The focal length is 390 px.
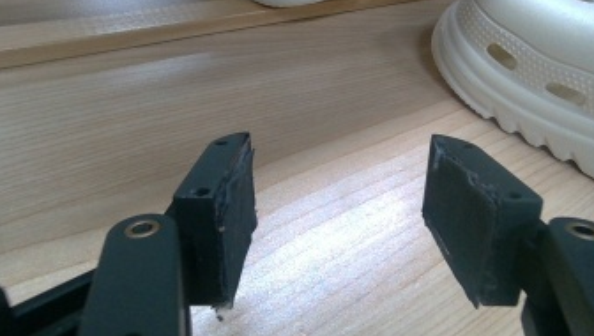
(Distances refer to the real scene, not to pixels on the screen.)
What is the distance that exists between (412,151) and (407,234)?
50mm

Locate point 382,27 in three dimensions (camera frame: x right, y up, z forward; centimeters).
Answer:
(6.0, 9.8, 26.4)

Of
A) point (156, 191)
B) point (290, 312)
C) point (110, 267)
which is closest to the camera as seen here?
point (110, 267)

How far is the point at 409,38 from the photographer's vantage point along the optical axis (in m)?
0.261

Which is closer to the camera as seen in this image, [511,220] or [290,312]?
[511,220]

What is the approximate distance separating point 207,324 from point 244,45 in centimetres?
15.9

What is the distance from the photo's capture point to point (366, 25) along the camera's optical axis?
0.261 metres

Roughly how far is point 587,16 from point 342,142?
0.127m

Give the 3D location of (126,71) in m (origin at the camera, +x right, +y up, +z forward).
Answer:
(-0.086, 0.049, 0.199)

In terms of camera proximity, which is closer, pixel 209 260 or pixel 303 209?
pixel 209 260

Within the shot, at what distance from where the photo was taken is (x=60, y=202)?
149 millimetres

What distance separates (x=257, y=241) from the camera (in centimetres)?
15.1

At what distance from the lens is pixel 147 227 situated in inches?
3.03

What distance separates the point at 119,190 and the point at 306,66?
123 mm

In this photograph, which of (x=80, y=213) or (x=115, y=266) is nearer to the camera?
(x=115, y=266)

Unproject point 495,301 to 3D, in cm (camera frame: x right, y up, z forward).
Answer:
(4.4, -3.0, 8.3)

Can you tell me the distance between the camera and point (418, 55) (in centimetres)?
24.9

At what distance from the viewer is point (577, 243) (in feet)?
0.212

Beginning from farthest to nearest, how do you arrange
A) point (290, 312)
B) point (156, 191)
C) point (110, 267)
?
1. point (156, 191)
2. point (290, 312)
3. point (110, 267)

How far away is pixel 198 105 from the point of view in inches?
7.55

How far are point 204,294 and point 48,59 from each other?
0.171 m

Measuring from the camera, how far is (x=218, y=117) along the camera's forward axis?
0.189m

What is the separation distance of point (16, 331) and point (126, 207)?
9.1cm
